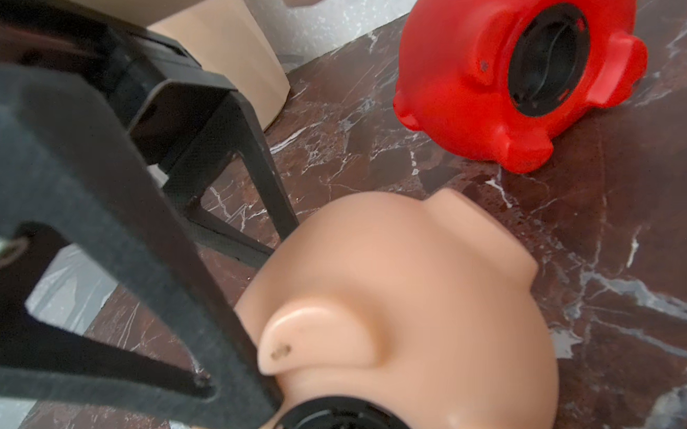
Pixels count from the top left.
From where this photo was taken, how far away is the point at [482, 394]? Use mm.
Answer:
roughly 83 mm
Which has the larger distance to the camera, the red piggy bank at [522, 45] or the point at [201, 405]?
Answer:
the red piggy bank at [522, 45]
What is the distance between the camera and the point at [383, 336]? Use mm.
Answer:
roughly 78 mm
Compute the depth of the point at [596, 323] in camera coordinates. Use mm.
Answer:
roughly 142 mm
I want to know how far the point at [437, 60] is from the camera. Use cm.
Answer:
roughly 17.2 cm
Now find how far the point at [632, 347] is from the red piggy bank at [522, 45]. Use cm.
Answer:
roughly 12.4 cm
